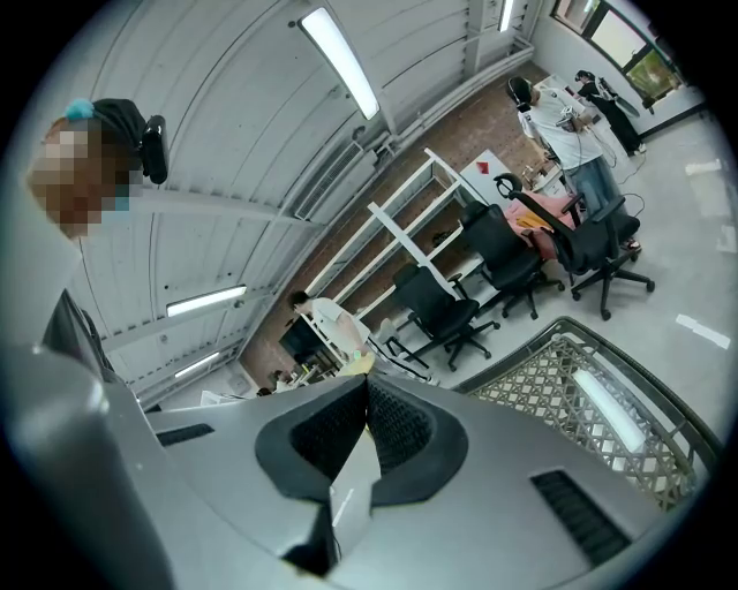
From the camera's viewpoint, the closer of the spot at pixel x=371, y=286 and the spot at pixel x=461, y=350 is the spot at pixel x=461, y=350.
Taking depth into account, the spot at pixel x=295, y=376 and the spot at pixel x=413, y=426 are 4.32 m apart.
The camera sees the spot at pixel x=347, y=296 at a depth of 2.92 m.
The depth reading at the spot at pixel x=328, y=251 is 2.97 m.
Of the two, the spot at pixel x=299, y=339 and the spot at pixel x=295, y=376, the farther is the spot at pixel x=295, y=376.
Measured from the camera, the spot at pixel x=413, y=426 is 0.08 m away.
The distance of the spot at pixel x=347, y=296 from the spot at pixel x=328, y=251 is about 0.87 m.
